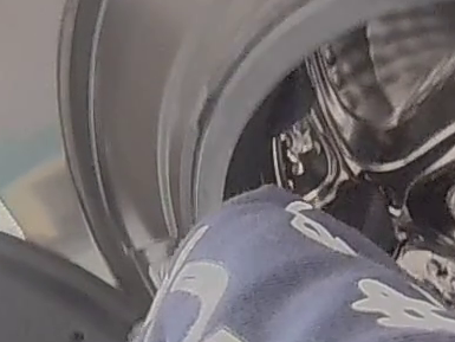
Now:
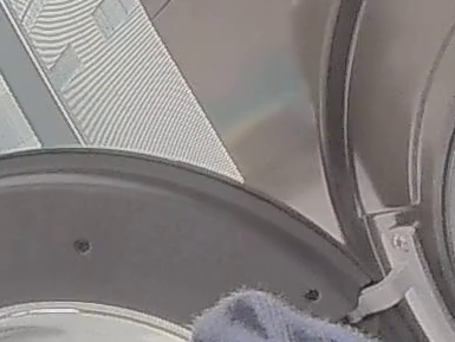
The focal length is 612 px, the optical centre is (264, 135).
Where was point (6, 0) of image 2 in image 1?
out of view
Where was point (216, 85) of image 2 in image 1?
out of view
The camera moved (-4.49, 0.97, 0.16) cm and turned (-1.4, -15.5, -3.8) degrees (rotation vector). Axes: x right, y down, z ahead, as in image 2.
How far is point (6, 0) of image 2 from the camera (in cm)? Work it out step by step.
Match in image 1: out of view, so can't triangulate
Estimated depth: about 261.4 cm
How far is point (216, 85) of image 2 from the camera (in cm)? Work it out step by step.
Match in image 1: out of view, so can't triangulate
Estimated depth: about 38.9 cm
